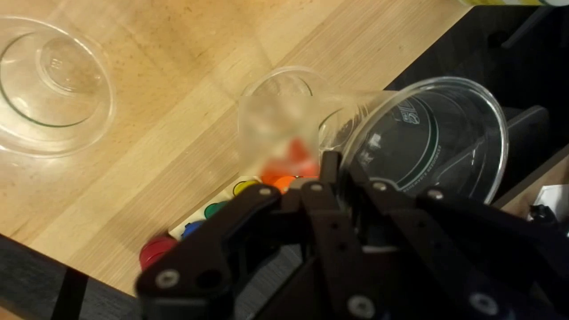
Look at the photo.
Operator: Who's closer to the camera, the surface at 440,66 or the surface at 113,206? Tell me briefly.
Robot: The surface at 113,206 sits closer.
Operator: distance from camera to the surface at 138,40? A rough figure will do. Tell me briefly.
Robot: 31 cm from the camera.
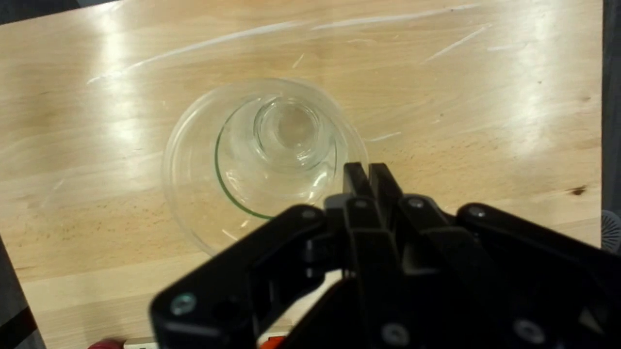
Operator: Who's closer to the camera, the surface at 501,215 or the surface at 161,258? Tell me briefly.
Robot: The surface at 501,215 sits closer.
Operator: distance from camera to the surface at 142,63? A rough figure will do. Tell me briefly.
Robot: 38 cm from the camera.
